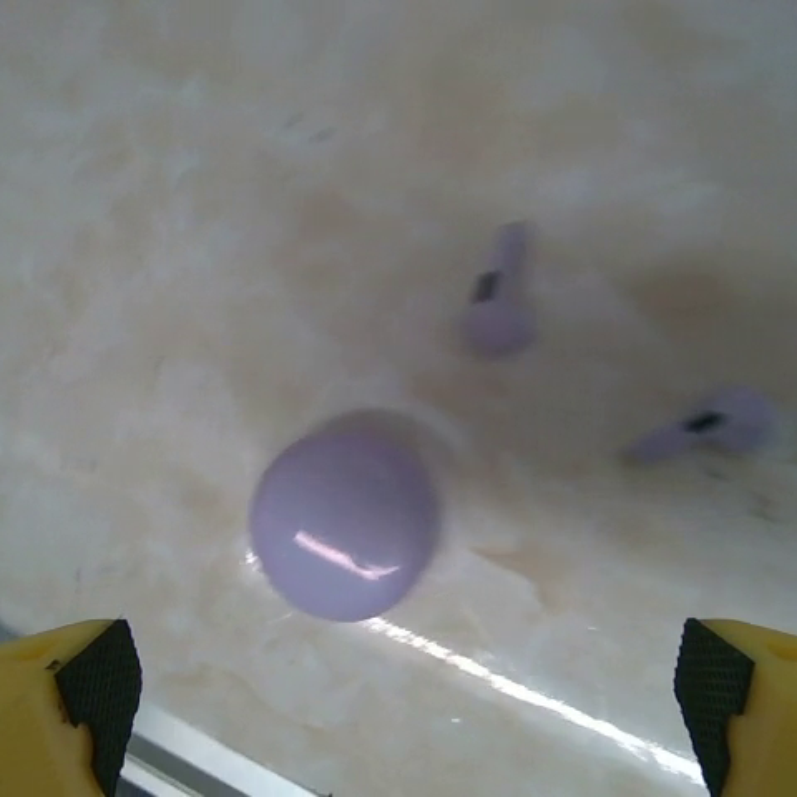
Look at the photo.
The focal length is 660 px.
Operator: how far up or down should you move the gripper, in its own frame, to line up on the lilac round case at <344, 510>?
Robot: down: 1.0 inches
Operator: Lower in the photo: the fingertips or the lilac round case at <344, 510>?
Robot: the fingertips
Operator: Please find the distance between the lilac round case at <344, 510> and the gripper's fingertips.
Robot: 3.1 inches
